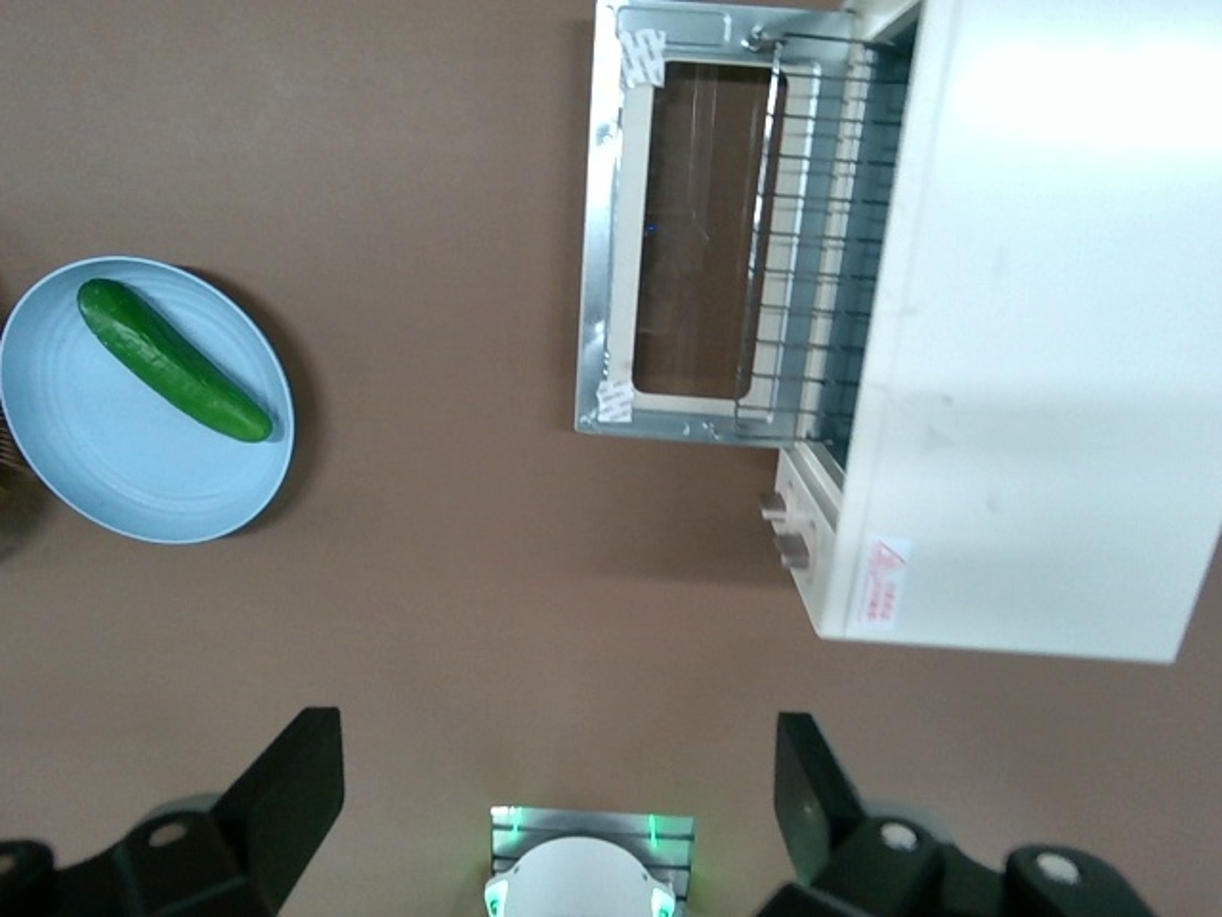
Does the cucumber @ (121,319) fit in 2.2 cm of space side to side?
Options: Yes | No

No

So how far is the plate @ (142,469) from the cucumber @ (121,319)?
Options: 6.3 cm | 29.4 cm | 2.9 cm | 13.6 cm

13.6 cm

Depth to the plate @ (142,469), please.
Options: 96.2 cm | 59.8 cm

59.8 cm

